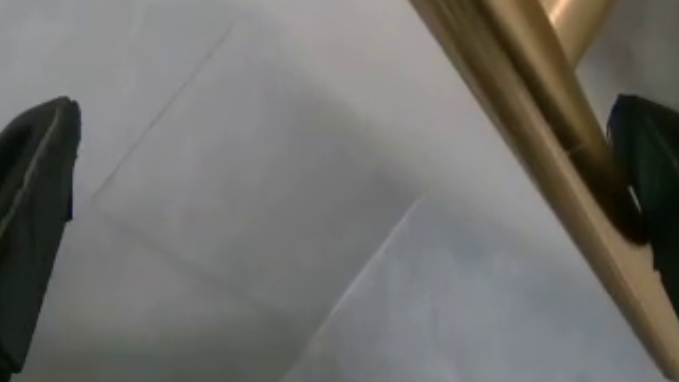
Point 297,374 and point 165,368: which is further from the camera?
point 297,374
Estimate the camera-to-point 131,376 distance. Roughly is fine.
76 centimetres
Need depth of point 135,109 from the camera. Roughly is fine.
56 centimetres
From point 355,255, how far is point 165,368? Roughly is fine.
26 centimetres
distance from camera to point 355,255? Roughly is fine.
87 centimetres
